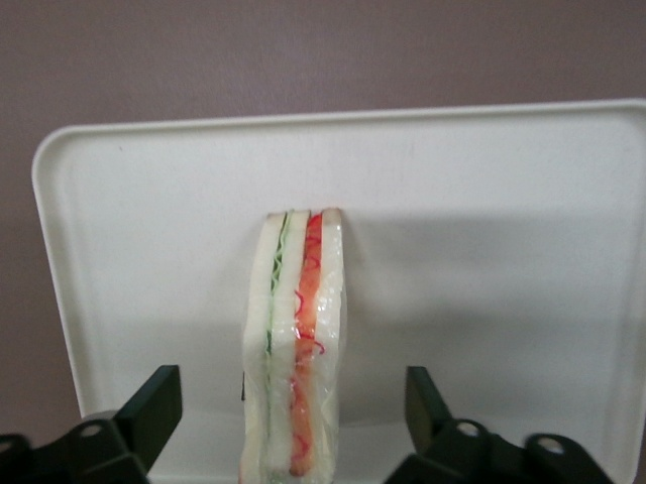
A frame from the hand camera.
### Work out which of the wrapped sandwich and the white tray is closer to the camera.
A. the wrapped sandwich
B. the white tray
A

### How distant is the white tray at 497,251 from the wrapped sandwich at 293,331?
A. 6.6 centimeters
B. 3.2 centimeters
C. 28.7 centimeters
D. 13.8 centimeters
D

